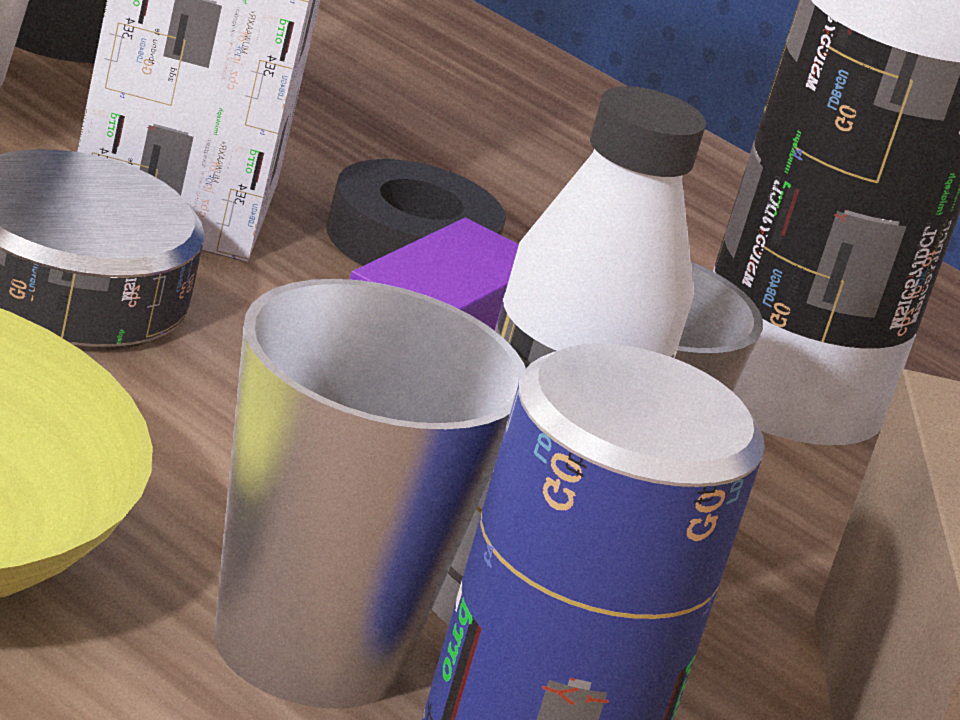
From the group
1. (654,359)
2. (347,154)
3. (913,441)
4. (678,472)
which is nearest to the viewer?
(678,472)

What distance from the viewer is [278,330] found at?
79.8cm

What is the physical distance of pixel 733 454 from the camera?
0.728m

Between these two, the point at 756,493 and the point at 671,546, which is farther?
the point at 756,493

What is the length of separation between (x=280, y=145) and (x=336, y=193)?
0.101ft

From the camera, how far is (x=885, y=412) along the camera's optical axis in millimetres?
1028

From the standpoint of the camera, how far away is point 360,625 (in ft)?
2.573

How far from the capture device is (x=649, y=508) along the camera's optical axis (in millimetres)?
719

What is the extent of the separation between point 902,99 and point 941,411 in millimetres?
144

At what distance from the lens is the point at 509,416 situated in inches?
29.43

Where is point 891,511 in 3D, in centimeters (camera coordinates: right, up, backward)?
(12.1, -4.5, -84.4)

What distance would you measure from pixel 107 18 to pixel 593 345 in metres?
0.299

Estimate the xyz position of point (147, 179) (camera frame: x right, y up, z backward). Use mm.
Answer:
(-115, 62, -986)

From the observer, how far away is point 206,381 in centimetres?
94.5

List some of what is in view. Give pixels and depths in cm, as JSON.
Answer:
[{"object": "cup", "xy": [352, 482], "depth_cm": 75.5}]

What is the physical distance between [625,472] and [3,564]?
16.9cm

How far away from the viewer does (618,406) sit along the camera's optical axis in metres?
0.736

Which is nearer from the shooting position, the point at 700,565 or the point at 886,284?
the point at 700,565
